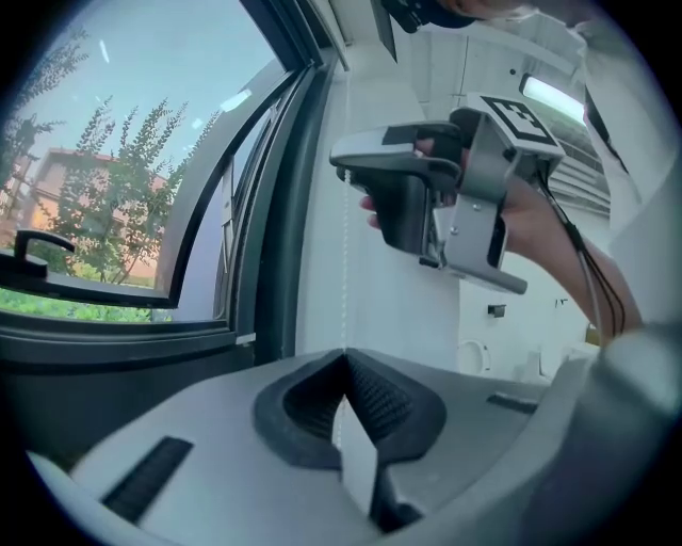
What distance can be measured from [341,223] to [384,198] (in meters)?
0.117

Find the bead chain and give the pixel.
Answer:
[345, 279]

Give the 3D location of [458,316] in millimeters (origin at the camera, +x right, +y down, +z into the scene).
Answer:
(150, 57, 176)

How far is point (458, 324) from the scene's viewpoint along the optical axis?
17.4 cm

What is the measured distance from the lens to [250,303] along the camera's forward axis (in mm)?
194

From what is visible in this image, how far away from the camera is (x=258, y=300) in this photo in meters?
0.218

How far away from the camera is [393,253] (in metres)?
0.213

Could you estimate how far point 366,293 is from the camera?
21.6 centimetres

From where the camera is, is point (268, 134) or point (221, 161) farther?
point (221, 161)

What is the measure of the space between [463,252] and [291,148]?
0.332 m

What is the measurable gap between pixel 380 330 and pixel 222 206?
1.114ft

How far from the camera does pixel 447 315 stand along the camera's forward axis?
0.591 ft

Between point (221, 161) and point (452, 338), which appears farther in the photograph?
point (221, 161)

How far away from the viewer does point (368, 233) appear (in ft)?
0.750

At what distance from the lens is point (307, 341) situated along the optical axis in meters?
0.228

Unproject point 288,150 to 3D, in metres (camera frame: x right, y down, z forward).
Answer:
(-0.103, -0.232, 0.257)

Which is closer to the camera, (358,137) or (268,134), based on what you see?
(358,137)
